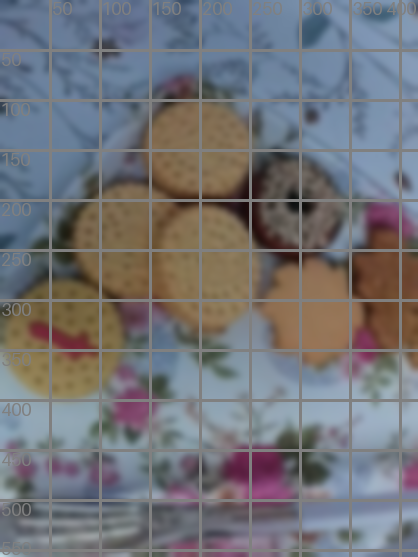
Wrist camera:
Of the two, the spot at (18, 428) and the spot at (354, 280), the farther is the spot at (354, 280).
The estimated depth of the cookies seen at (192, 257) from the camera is 0.185 metres.
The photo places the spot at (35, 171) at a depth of 0.209 metres.
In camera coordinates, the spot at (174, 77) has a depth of 0.209 metres.
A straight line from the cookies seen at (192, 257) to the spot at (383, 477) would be 0.131 metres long.
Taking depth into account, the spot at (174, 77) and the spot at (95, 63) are 0.047 metres apart.
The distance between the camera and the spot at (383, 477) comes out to 0.202 metres.
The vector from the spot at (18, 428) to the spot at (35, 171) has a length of 0.111 metres.
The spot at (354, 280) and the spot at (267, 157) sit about 0.068 metres from each other.
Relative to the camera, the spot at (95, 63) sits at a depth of 0.225 metres.
